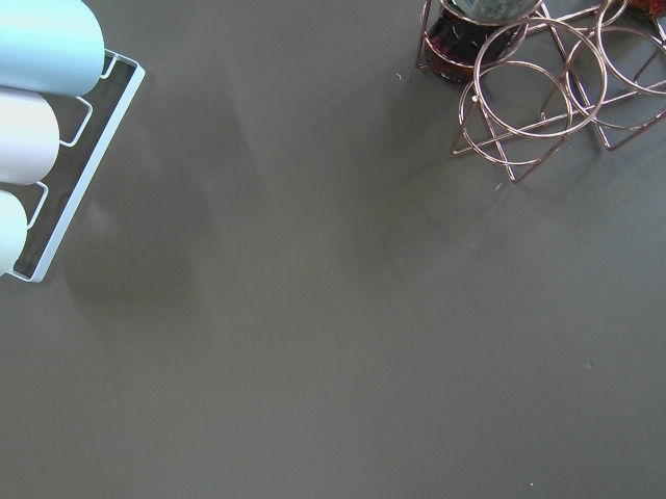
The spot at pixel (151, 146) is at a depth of 18.4 inches.
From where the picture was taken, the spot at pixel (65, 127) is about 18.7 inches away.
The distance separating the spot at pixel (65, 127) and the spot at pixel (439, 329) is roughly 16.1 inches.
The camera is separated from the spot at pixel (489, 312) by 16.5 inches.
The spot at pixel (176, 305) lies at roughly 17.5 inches from the camera.
